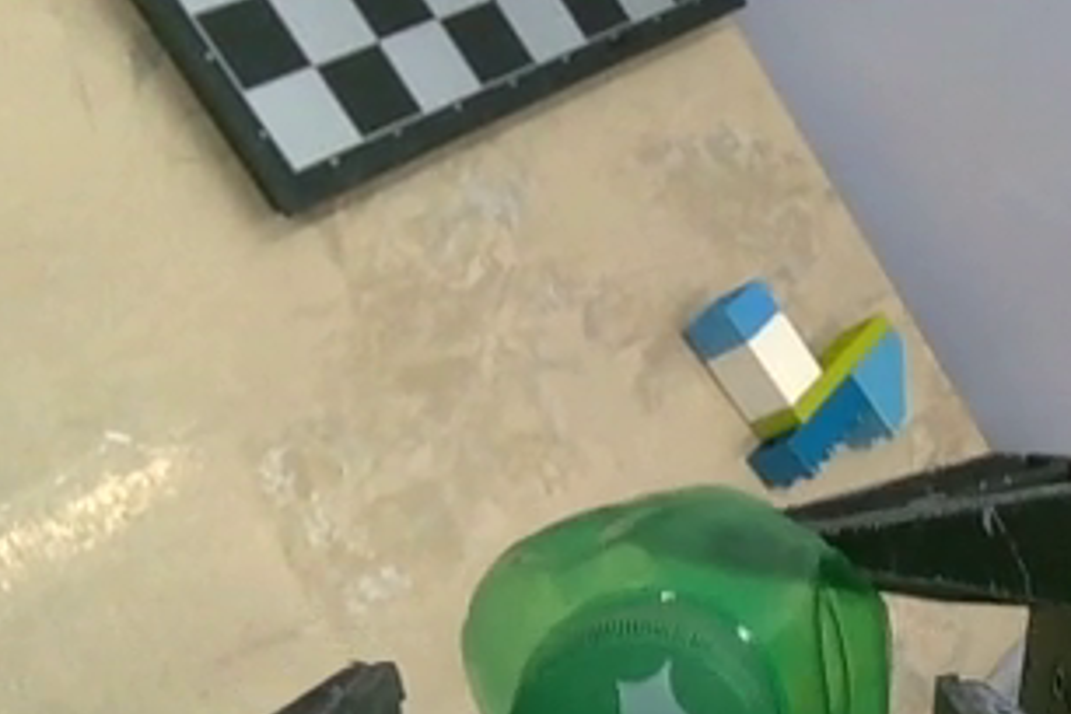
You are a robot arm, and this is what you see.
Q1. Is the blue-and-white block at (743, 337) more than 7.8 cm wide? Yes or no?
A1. No.

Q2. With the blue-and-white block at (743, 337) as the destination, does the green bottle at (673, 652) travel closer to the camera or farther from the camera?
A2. Farther.

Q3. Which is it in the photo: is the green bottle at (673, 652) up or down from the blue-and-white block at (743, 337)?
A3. Down.

